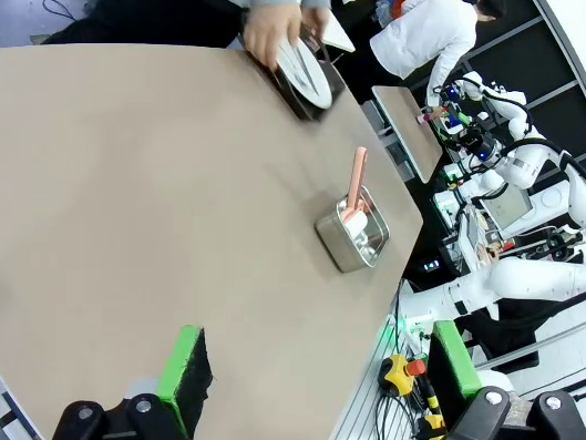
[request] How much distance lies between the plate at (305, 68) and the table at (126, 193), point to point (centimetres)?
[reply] Approximately 63.3 centimeters
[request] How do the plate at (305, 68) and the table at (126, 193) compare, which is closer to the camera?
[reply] The table
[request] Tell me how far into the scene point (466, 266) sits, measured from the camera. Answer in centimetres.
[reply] Approximately 210.4 centimeters
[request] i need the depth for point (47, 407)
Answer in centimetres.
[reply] Approximately 24.7 centimeters
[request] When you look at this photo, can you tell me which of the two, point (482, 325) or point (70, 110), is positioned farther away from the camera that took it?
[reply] Point (482, 325)
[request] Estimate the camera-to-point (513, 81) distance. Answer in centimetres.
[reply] Approximately 419.5 centimeters
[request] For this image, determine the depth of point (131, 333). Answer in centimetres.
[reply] Approximately 34.1 centimeters
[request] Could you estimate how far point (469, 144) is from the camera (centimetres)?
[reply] Approximately 113.6 centimeters
